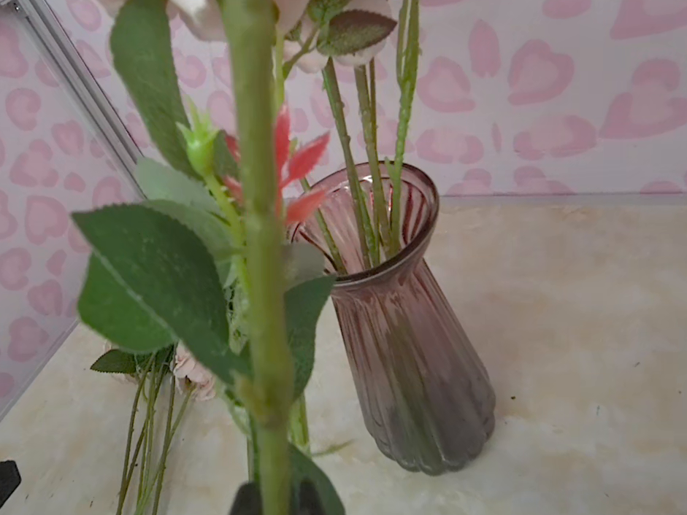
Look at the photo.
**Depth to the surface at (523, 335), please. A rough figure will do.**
454 mm

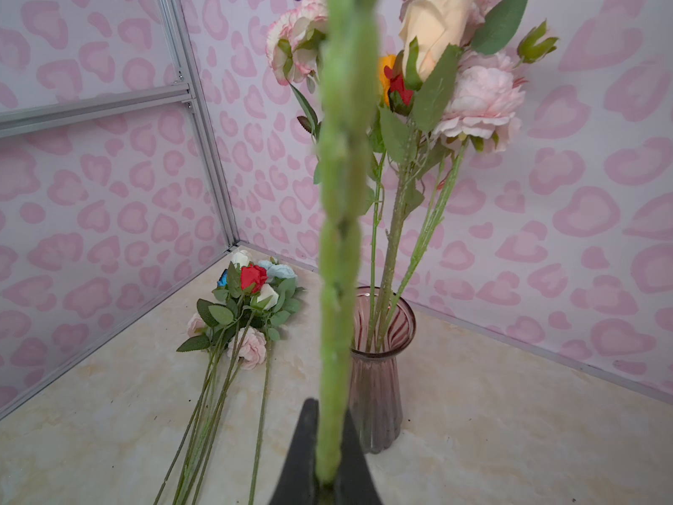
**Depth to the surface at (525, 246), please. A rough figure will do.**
484 mm

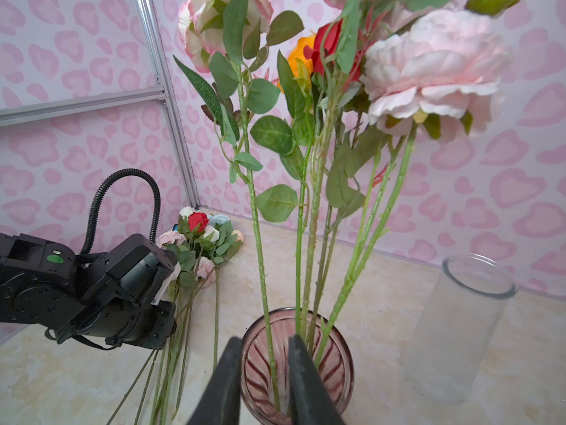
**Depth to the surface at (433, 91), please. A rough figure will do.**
128 mm

